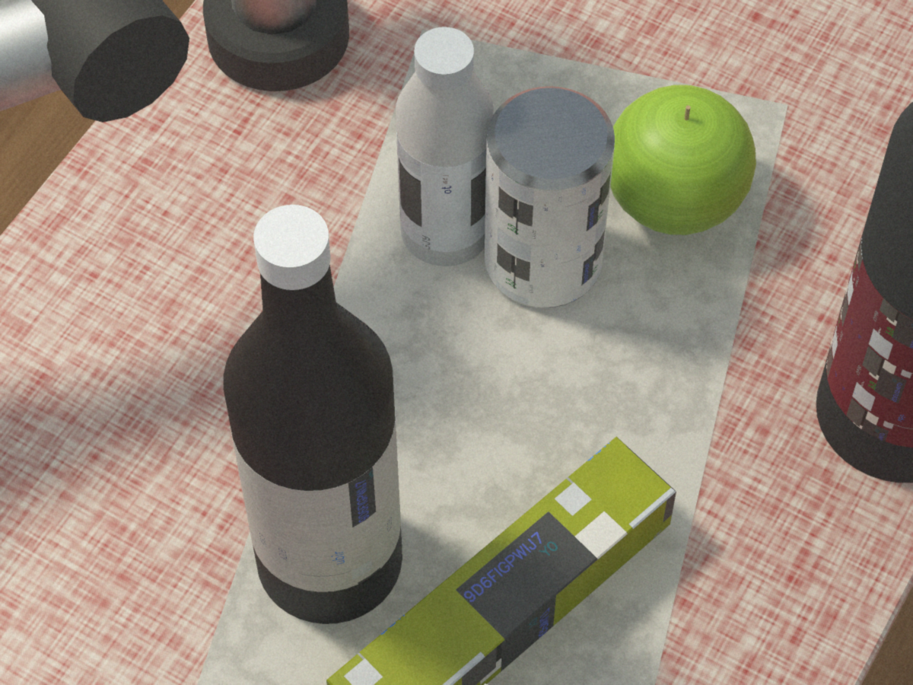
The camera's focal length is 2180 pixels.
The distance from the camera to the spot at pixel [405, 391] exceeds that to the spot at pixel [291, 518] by 171 millimeters.
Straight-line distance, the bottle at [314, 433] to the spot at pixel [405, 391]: 239 millimeters.
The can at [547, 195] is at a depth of 1113 millimeters.
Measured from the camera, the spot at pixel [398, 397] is 1183 millimeters away.
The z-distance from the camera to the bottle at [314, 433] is 949 millimeters.
